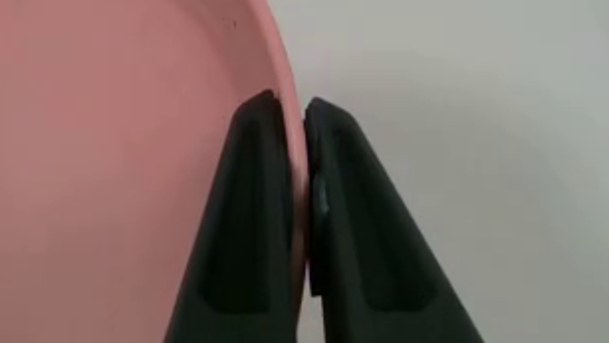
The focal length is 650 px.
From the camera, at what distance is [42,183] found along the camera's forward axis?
6.32 inches

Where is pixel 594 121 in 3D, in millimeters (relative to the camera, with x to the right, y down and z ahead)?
(117, -21, 276)

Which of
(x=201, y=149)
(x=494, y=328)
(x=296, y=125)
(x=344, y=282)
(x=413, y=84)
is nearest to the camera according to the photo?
(x=344, y=282)

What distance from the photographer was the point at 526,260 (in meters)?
0.251

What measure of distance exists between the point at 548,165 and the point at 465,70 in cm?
5.7

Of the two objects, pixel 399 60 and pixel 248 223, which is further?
pixel 399 60

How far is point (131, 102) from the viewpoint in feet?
0.491

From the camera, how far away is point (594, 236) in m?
0.252

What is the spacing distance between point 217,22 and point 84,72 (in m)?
0.042

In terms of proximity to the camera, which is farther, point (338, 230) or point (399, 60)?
point (399, 60)

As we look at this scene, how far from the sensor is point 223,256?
0.292 ft

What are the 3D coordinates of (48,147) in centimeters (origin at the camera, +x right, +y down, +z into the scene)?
(-6.5, -0.6, 16.0)

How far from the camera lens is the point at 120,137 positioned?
15.1 cm

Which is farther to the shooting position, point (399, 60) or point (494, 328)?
point (399, 60)

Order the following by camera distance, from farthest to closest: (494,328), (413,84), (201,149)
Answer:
(413,84) > (494,328) > (201,149)

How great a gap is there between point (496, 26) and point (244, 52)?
0.208 meters

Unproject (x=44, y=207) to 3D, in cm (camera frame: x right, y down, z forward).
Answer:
(-6.6, 0.9, 16.0)

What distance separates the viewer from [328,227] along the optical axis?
3.81 inches

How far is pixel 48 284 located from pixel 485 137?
0.189 meters

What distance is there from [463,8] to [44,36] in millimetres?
213

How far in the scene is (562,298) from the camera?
243mm

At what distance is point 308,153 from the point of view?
0.109m

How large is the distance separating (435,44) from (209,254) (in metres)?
0.242
